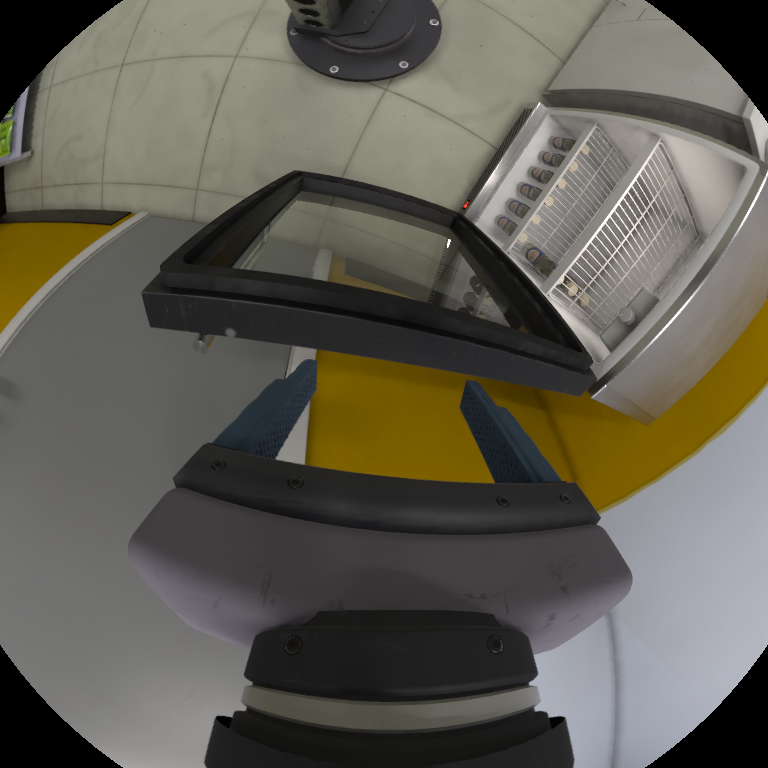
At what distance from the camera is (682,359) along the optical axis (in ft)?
1.076

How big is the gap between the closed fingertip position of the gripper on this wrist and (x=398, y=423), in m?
0.427

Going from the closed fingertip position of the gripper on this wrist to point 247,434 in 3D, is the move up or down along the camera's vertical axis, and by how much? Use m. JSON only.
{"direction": "down", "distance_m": 0.020}

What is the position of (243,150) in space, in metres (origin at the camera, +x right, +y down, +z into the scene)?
(-0.493, -0.820, 0.651)

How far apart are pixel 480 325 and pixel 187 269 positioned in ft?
0.984

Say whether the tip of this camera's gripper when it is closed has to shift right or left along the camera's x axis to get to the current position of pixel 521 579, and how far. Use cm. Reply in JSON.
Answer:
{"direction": "right", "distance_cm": 2.5}

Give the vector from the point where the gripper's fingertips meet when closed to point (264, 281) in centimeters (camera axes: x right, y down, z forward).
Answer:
(-11.0, -9.0, 1.1)

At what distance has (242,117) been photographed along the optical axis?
1.807 ft

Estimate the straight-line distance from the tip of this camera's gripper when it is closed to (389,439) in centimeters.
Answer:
39.5

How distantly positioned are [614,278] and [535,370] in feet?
2.491

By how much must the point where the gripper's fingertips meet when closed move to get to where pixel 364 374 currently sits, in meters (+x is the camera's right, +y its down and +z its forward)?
(-0.052, -0.024, 0.469)

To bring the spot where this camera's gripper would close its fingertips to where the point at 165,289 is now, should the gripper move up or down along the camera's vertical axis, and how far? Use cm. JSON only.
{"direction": "up", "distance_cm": 9.0}

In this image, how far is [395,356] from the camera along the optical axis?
287 mm

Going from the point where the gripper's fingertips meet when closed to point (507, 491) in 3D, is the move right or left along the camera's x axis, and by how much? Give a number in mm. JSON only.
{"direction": "right", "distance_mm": 32}

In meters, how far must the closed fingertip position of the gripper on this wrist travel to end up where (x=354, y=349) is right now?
0.083

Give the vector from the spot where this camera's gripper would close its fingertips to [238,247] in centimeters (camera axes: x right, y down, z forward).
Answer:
(-21.3, -19.6, 12.2)

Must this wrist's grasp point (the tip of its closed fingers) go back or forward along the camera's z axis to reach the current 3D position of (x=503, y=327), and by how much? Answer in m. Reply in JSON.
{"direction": "forward", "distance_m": 0.089}

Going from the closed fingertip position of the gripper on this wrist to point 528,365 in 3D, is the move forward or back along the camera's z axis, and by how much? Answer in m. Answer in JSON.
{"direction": "forward", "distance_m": 0.106}

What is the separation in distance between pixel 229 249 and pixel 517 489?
1.277 feet

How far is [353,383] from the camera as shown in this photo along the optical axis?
643 mm
